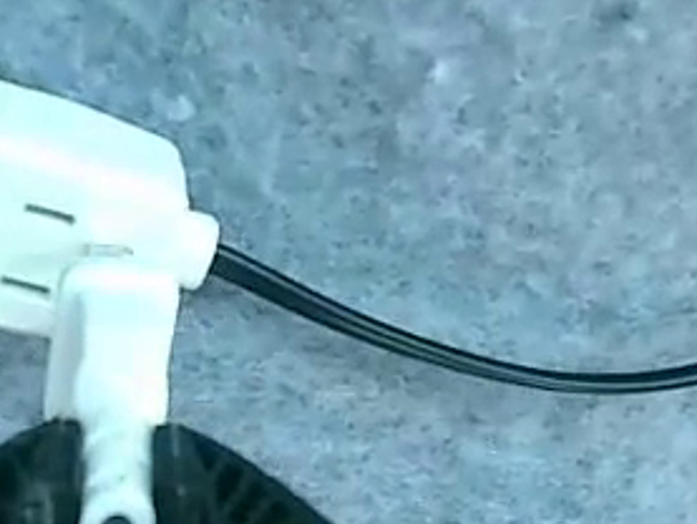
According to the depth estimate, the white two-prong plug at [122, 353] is 13 cm from the camera.
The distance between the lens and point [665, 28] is 17 cm.
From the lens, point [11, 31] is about 15 cm away.
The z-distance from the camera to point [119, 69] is 15 cm.
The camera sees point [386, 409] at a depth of 20 cm.
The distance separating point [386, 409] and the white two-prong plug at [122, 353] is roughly 7 cm.
